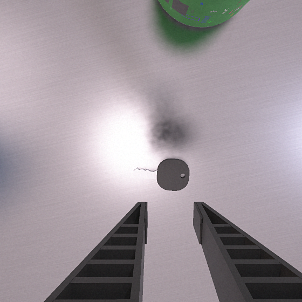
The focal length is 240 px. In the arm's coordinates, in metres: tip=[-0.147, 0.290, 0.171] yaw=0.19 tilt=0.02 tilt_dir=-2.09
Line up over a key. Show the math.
Key: pixel (167, 174)
Spot straight below the gripper: (165, 171)
Offset right in the picture ≈ 0.002 m
Offset up in the picture ≈ -0.002 m
Picture right, in the arm's axes = (cos(yaw), sin(yaw)) = (cos(0.19), sin(0.19)) = (0.982, 0.189)
Picture up, in the arm's axes = (-sin(yaw), cos(yaw)) = (-0.189, 0.982)
Move = offset right · picture right + offset up · picture up = 0.002 · (0.982, 0.189) + (-0.002) · (-0.189, 0.982) = (0.002, -0.002) m
Goal = tip + move = (-0.147, 0.290) + (0.002, -0.002) = (-0.145, 0.288) m
Distance to move = √(0.002² + (-0.002)²) = 0.003 m
Lined up already (within 0.02 m)? 0.003 < 0.02, so yes
